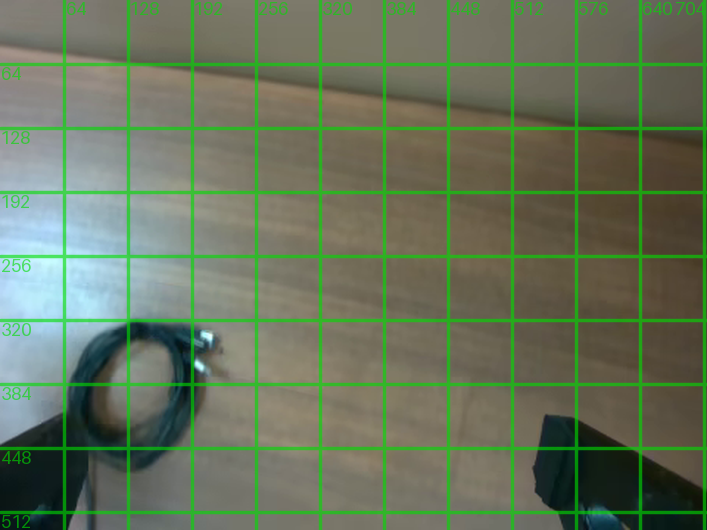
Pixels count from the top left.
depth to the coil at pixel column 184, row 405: 43.0 cm
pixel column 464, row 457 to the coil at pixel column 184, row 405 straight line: 25.7 cm
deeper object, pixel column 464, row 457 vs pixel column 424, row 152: Pixel column 424, row 152
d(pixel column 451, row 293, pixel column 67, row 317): 38.1 cm
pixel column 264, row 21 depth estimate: 47.0 cm
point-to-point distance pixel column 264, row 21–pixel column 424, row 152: 21.2 cm
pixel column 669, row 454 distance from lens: 43.8 cm
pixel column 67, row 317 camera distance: 45.4 cm
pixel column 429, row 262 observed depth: 48.2 cm
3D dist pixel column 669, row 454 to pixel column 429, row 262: 26.7 cm
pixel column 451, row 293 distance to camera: 47.4 cm
